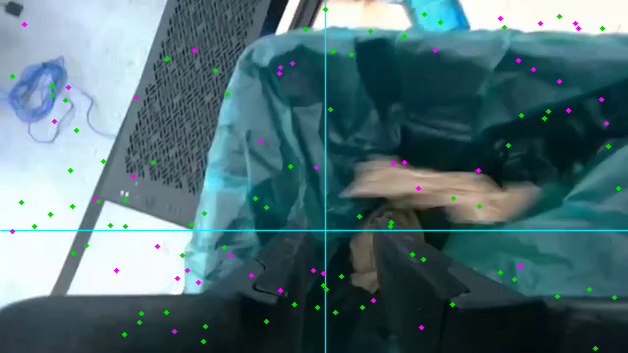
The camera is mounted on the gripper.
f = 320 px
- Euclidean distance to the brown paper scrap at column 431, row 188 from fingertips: 85 mm.
